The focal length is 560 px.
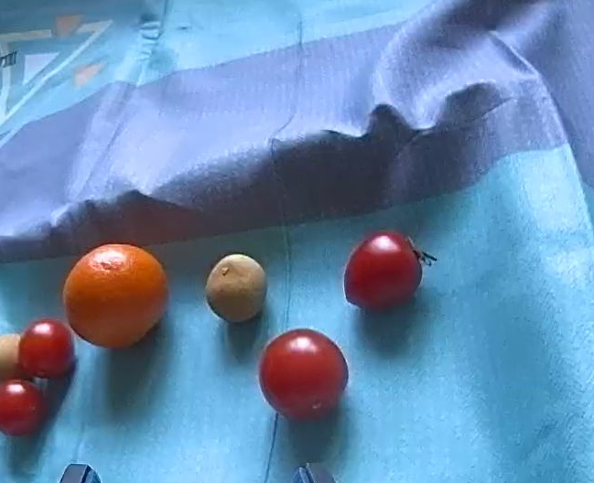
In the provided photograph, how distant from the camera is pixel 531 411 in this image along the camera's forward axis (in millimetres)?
157

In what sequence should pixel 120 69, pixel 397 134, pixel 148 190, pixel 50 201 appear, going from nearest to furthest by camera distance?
pixel 397 134 < pixel 148 190 < pixel 50 201 < pixel 120 69

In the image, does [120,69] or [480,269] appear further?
[120,69]

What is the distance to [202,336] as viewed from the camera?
0.236m

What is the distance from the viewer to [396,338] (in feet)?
0.680

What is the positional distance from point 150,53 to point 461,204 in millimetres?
274

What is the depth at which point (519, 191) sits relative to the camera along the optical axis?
192 millimetres

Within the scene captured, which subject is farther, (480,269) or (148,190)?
(148,190)

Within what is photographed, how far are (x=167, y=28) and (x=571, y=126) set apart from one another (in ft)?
0.969

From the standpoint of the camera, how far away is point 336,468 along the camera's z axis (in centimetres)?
18.4

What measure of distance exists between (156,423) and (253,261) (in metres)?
0.078

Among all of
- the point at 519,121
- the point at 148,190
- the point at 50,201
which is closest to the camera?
the point at 519,121

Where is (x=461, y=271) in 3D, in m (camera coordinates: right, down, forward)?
(0.062, 0.010, 0.207)

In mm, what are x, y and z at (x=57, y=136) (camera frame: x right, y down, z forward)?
(-167, -79, 373)

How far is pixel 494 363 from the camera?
180 millimetres

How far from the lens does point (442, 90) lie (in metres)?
0.231

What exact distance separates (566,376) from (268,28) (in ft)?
0.968

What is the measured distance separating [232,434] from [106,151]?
0.190m

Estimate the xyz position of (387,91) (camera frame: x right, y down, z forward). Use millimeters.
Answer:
(41, -66, 240)

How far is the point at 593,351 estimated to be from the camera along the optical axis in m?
0.146

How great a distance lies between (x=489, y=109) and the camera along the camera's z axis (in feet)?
0.715

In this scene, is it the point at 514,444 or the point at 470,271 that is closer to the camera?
the point at 514,444

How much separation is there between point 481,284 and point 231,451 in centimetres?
11.1
